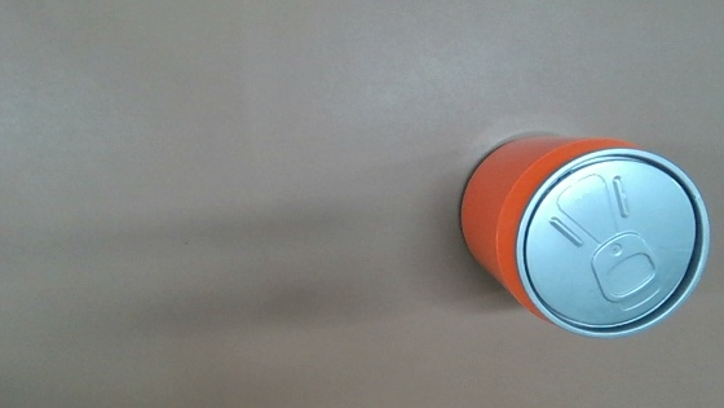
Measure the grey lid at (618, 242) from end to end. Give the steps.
Actual size ≈ 16.5 cm
Edge pixels: (517, 242), (707, 242)
Apparent size = 707 − 517 = 190 px
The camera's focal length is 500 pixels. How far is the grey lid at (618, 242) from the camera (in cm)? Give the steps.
Depth = focal length × actual size / apparent size = 500 × 16.5 / 190 = 43.4 cm
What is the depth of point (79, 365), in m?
0.67
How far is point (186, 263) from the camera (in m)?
0.64
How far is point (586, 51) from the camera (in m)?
0.58
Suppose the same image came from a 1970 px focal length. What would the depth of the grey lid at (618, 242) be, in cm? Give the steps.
Depth = focal length × actual size / apparent size = 1970 × 16.5 / 190 = 171.1 cm
